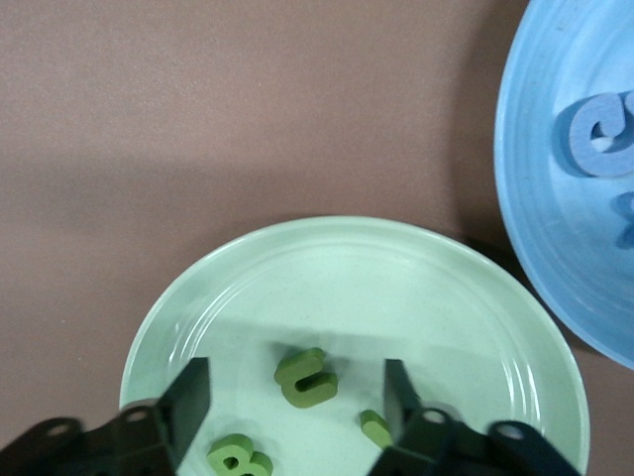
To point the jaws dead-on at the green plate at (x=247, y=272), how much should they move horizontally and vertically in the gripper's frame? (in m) To center the green plate at (x=247, y=272) on the tool axis, the gripper moves 0.022 m to the left and 0.049 m up.
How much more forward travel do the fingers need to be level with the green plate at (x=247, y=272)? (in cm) Something like 0.8 cm.
